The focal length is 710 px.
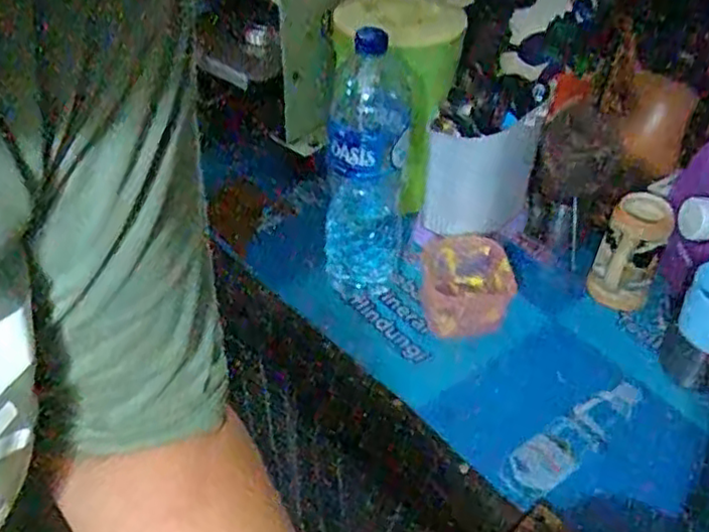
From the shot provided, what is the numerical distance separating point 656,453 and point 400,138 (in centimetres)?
40.5

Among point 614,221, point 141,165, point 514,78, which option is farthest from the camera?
point 514,78

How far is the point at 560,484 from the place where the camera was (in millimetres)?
682

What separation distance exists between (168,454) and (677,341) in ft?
2.058

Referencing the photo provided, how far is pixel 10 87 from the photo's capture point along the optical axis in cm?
20.2

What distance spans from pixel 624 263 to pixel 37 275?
0.720 m

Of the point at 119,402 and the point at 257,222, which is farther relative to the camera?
the point at 257,222

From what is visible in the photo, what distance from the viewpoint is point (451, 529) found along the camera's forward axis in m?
0.663

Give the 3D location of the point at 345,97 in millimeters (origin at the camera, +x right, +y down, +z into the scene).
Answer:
(-9, -170, 713)

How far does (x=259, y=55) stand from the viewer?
956mm

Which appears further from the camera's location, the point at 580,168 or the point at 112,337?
the point at 580,168

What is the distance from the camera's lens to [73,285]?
0.892 feet

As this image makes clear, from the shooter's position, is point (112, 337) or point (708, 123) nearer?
point (112, 337)

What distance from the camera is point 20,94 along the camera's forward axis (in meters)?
0.206

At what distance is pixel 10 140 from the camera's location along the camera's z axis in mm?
212

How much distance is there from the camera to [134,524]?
33.8 cm

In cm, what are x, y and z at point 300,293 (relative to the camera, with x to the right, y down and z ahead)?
(-6.8, 3.5, 89.4)

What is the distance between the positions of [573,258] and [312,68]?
1.403ft

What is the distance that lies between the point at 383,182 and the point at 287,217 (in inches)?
5.88

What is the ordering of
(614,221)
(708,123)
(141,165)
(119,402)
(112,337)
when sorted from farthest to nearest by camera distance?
(614,221), (708,123), (119,402), (112,337), (141,165)

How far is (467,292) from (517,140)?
22.1 centimetres

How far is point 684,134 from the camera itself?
0.804 m

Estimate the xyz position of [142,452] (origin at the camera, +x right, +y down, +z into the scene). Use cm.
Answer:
(-10.4, 9.2, 34.8)
